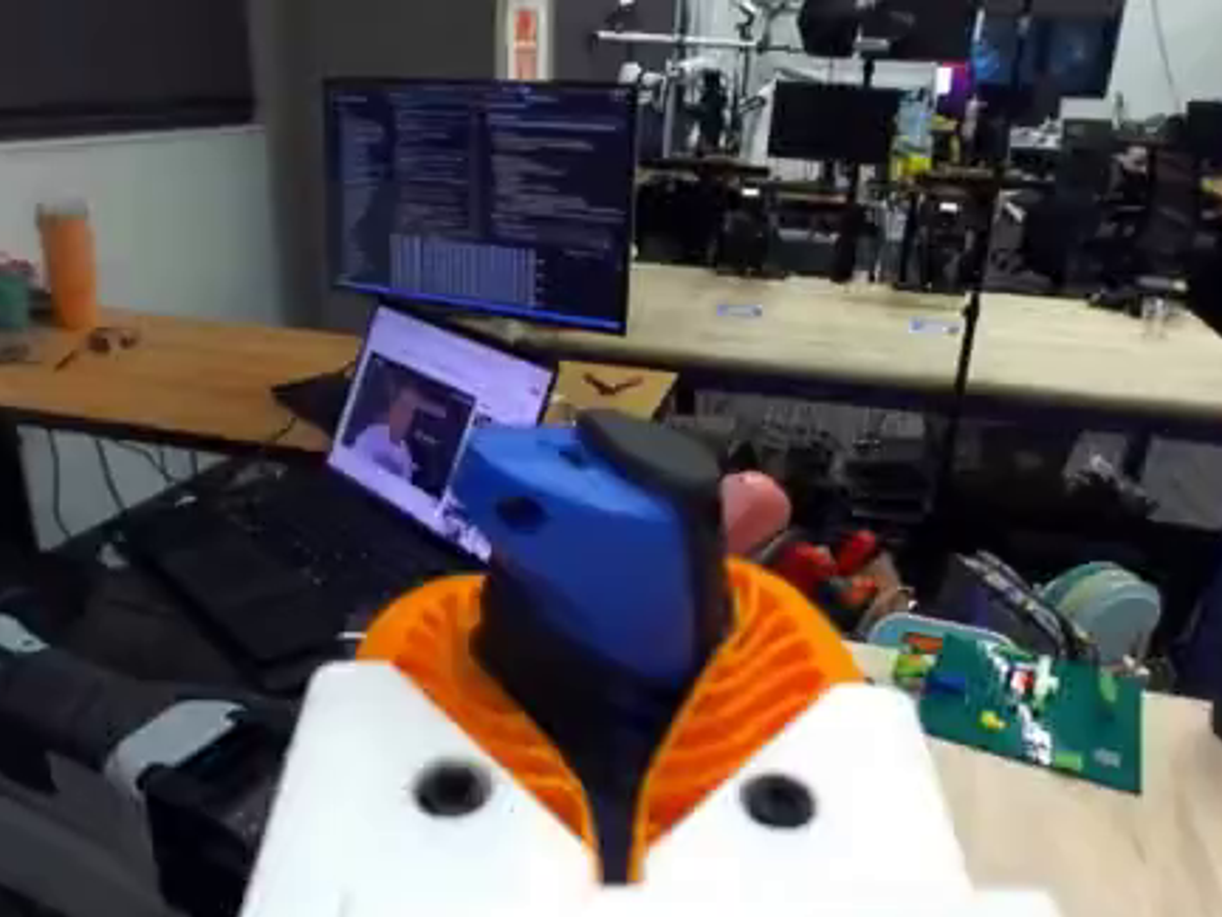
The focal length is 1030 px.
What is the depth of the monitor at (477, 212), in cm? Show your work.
Actual span ≈ 34.6 cm
Edges: (476, 312), (480, 83)
Apparent span = √((480 - 476)² + (312 - 83)²) = 229 px
Distance from the camera = focal length × actual span / apparent span = 1030 × 34.6 / 229 = 155.6 cm
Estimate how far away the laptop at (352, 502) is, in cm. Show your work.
Actual span ≈ 38.6 cm
Edges: (205, 630), (521, 357)
Apparent span = √((521 - 205)² + (630 - 357)²) = 418 px
Distance from the camera = focal length × actual span / apparent span = 1030 × 38.6 / 418 = 95.1 cm
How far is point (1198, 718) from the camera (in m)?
0.805
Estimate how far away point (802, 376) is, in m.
2.085
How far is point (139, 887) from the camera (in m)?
0.436
